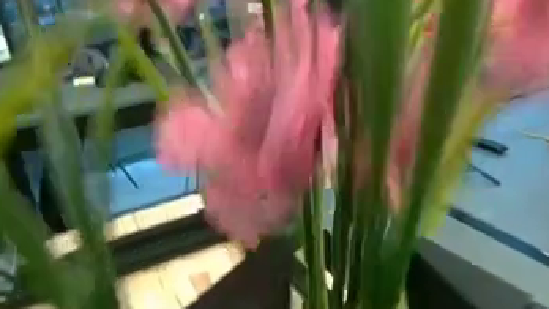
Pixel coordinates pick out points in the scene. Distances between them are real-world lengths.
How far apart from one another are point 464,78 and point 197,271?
0.568 metres

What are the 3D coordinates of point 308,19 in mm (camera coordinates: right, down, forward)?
(6, -24, 94)

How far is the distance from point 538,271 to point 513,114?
6.437 feet

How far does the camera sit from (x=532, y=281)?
182.1 centimetres

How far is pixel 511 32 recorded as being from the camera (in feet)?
0.285

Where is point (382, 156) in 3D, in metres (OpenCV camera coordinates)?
(0.020, 0.000, 0.091)

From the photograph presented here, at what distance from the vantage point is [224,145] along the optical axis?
0.099 m

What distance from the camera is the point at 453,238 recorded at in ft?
7.173

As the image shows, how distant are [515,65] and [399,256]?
4.0 centimetres

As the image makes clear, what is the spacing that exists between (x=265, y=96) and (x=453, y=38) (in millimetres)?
35

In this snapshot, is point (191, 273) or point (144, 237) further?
point (144, 237)

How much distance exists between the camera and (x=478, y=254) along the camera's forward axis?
6.689 feet

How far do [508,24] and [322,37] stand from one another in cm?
3.2

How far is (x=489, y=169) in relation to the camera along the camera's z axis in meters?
2.787

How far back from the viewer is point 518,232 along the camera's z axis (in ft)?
7.026

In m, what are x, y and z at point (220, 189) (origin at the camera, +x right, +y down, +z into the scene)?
(-0.010, 0.007, 0.101)

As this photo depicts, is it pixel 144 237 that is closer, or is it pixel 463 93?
pixel 463 93

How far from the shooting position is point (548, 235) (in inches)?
81.85

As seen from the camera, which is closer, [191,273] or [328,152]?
[328,152]

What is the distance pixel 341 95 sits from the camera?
9.3cm

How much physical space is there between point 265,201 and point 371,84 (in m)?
0.030

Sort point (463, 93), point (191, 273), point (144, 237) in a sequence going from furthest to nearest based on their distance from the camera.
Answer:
point (144, 237) > point (191, 273) > point (463, 93)

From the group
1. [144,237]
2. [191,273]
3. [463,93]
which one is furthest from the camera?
[144,237]
